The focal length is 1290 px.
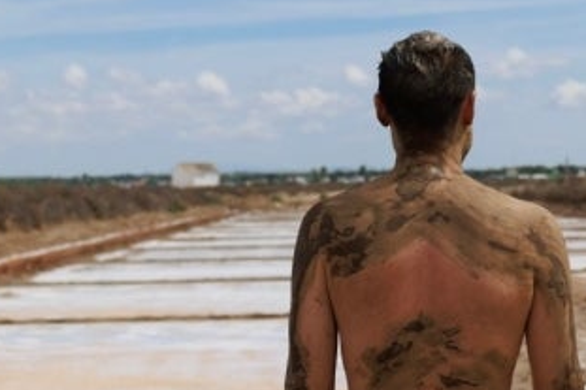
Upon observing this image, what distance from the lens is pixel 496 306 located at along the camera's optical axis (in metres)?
2.17

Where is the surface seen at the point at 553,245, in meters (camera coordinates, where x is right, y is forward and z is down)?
(0.45, 2.19, 0.09)

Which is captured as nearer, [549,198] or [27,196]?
[27,196]

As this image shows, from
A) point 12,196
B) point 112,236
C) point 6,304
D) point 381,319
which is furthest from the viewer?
point 12,196

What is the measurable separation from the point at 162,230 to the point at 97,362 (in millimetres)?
28463

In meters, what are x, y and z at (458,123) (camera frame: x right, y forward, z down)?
(0.29, 2.26, -0.13)

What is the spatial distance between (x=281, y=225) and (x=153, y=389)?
33294mm

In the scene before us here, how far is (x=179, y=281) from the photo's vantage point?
65.2 ft

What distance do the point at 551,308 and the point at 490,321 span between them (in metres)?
0.11

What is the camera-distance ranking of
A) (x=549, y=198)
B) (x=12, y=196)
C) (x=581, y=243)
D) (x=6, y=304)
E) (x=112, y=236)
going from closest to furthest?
1. (x=6, y=304)
2. (x=581, y=243)
3. (x=112, y=236)
4. (x=12, y=196)
5. (x=549, y=198)

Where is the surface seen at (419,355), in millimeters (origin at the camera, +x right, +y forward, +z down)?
(213, 2175, 271)

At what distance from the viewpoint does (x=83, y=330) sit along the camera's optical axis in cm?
1378

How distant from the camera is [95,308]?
16.2 meters

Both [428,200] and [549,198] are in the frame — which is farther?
[549,198]

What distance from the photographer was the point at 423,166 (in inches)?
88.9

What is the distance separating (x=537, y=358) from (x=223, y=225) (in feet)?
142

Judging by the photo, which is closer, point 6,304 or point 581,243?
point 6,304

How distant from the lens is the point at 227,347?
473 inches

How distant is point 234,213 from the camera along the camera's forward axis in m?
59.3

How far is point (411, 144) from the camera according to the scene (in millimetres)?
2265

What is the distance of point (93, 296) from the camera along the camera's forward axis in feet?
58.4

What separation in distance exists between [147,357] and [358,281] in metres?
9.52

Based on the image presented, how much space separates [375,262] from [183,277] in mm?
18617
